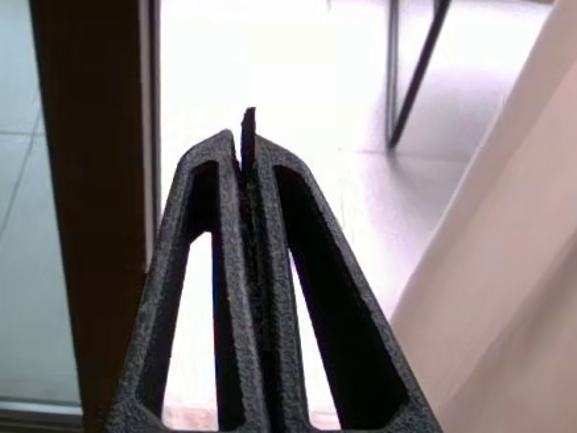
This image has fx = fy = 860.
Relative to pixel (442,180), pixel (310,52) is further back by 0.26 m.
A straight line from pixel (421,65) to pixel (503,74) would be 0.42 m long.
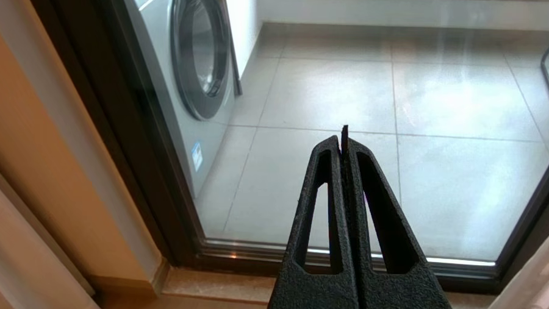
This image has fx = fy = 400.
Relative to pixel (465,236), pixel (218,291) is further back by 0.22 m.
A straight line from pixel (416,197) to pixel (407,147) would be 0.17 m long.
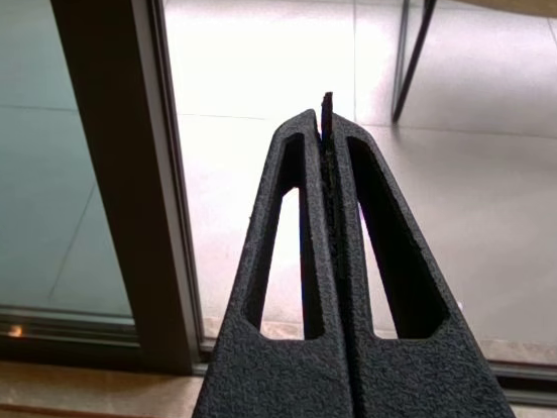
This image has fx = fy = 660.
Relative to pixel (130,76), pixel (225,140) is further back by 0.96 m.
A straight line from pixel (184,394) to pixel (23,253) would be 0.37 m long.
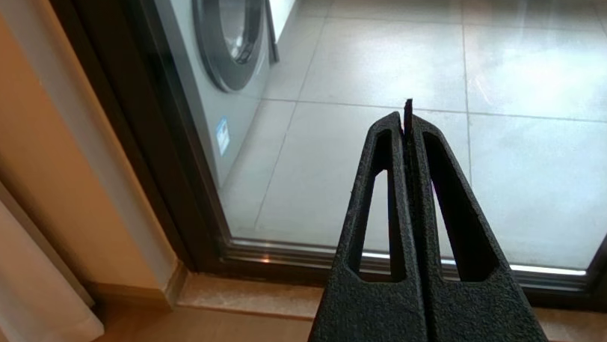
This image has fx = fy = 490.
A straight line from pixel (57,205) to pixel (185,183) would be 0.23 m long.
